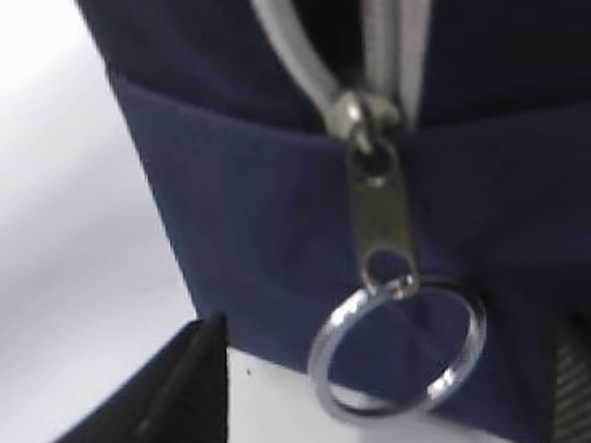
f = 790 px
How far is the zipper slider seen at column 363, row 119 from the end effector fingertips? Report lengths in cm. Close to 4.2 cm.
